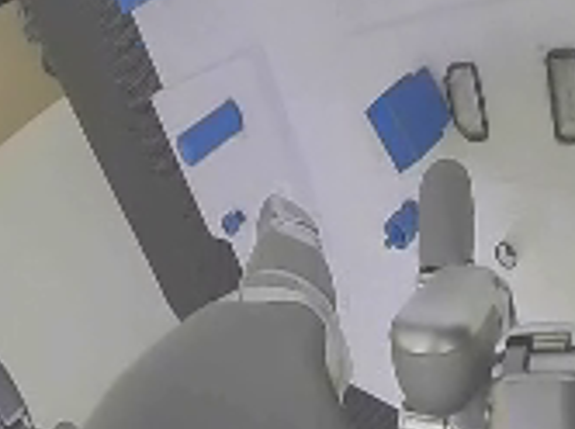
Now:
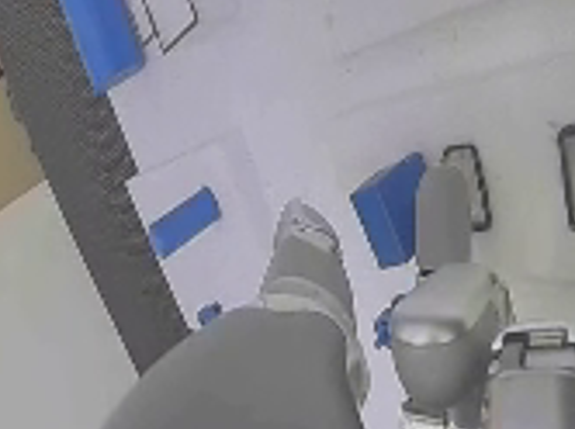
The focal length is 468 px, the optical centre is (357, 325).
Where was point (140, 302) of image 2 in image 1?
[163, 215]
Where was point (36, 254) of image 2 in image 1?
[56, 171]
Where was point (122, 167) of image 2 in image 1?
[147, 84]
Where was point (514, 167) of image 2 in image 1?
[508, 85]
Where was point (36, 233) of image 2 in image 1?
[59, 148]
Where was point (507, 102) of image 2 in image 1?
[502, 27]
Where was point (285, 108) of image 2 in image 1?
[305, 27]
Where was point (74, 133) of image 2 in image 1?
[98, 50]
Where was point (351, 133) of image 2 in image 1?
[365, 50]
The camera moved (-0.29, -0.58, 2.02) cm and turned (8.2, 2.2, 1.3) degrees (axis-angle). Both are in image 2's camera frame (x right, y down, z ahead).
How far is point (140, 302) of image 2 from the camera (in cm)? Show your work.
In image 1: (163, 215)
Lens distortion: too large to triangulate
Depth ≈ 47.6 cm
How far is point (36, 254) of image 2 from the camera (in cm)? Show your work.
In image 1: (56, 171)
Lens distortion: too large to triangulate
Depth ≈ 121.1 cm
